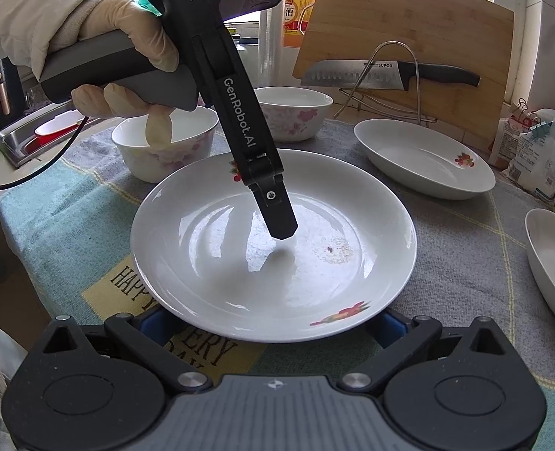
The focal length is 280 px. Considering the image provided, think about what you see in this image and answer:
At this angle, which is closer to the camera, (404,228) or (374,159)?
(404,228)

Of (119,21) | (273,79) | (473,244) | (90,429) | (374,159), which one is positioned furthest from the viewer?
(273,79)

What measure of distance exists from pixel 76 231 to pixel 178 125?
160 mm

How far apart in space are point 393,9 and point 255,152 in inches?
17.00

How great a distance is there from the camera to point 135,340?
70 millimetres

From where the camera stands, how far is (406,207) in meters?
0.24

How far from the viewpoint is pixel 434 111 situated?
0.34 m

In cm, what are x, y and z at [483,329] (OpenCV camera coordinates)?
(7.0, 3.5, 7.0)

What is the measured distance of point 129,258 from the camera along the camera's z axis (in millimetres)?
175

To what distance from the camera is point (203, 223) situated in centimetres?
17.9

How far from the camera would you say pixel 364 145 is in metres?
0.26

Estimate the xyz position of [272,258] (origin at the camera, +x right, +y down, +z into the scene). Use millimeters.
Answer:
(-3, 19, 162)

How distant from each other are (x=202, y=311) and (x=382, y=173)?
23.7 cm

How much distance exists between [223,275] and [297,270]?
4.2 cm

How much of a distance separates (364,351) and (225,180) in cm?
15.7

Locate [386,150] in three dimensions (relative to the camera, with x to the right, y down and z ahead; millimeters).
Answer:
(136, -94, 320)

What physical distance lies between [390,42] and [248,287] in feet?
1.27

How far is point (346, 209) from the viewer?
7.65 inches

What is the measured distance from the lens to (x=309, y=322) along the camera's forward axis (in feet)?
0.43

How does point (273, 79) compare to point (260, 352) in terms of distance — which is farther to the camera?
point (273, 79)

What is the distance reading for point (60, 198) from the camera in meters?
0.23

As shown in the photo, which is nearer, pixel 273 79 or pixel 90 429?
pixel 90 429

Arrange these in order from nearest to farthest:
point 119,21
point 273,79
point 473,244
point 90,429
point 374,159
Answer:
point 90,429 → point 119,21 → point 473,244 → point 374,159 → point 273,79
